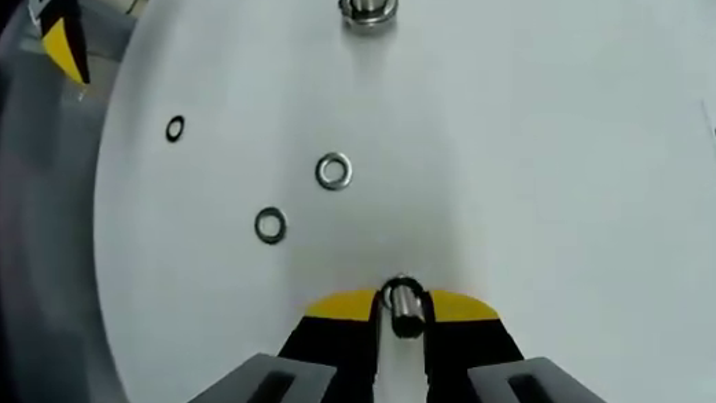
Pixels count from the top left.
Would you mind estimating how wide the small metal washer near (331, 158) is in cm? 1.9
If I'm looking through this camera, how far away is the small metal washer near (331, 158) in cm? 14.8
